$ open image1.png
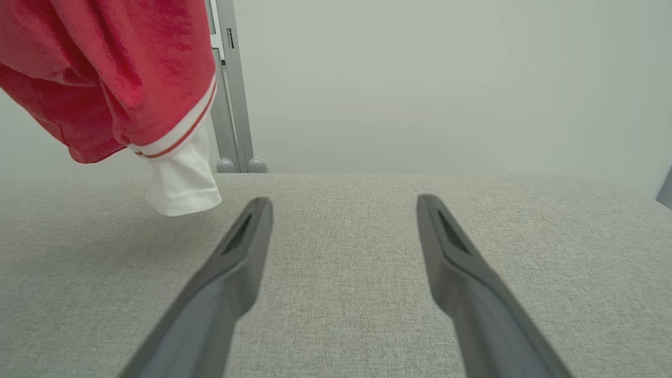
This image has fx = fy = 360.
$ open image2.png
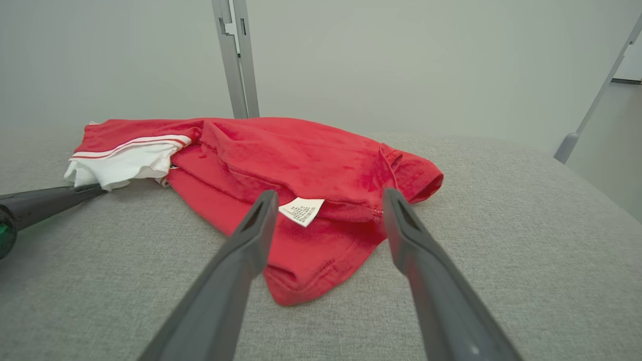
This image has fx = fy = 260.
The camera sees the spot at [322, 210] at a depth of 0.206 m.
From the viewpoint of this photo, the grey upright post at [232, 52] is 0.656 m away.
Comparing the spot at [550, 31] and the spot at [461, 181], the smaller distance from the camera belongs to the spot at [461, 181].
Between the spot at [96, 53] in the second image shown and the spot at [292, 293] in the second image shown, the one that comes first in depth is the spot at [292, 293] in the second image shown.
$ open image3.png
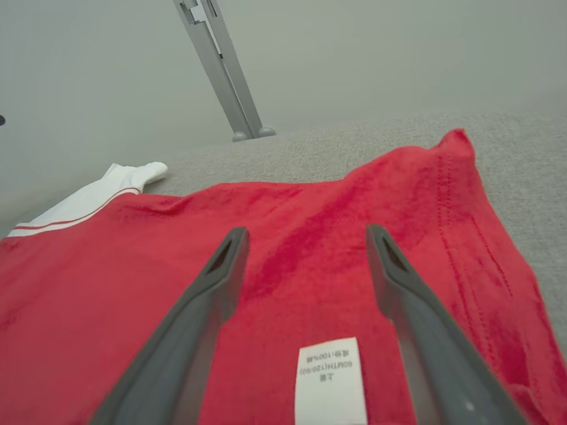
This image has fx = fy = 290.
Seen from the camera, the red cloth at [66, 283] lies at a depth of 0.218 m.
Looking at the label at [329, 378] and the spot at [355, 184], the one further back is the spot at [355, 184].
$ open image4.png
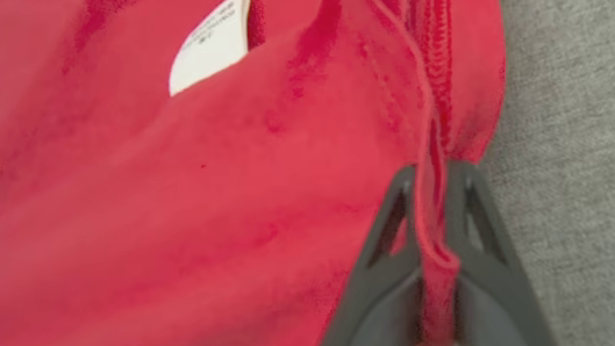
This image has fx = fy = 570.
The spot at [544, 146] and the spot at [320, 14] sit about 0.065 m from each other.
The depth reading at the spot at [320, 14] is 0.145 m.
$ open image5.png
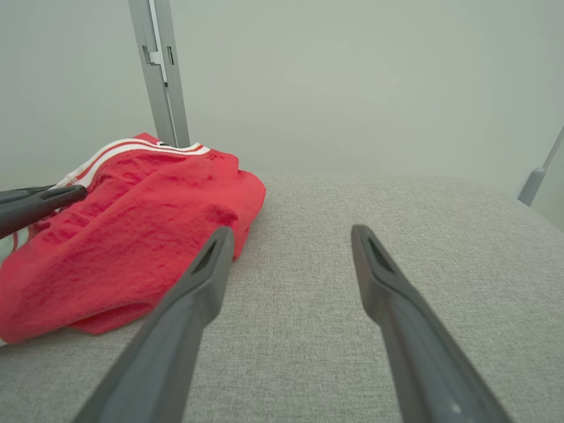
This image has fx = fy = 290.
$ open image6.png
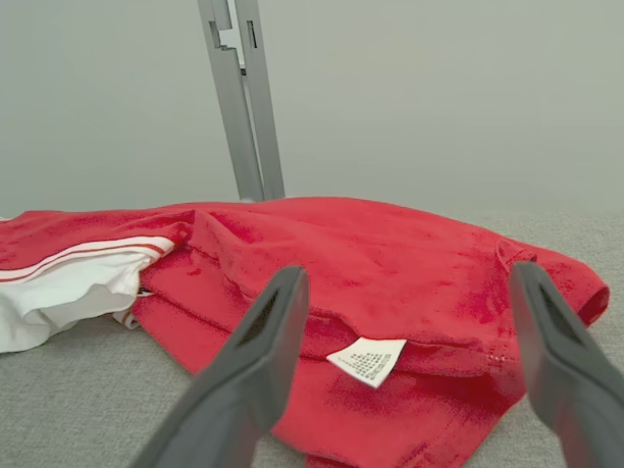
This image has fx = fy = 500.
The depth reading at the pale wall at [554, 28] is 0.647 m.
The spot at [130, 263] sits 0.338 m from the camera.
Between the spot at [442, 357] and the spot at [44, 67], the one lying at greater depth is the spot at [44, 67].
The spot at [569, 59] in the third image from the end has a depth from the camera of 0.124 m.
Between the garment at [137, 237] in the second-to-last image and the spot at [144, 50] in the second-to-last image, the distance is 0.591 m.
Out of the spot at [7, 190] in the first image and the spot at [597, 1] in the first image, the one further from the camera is the spot at [597, 1] in the first image.
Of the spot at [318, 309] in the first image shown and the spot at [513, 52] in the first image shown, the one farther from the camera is the spot at [513, 52] in the first image shown.
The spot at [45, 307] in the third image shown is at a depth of 0.205 m.
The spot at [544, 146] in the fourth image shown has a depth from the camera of 0.121 m.
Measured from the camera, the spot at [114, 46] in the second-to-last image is 0.611 m away.
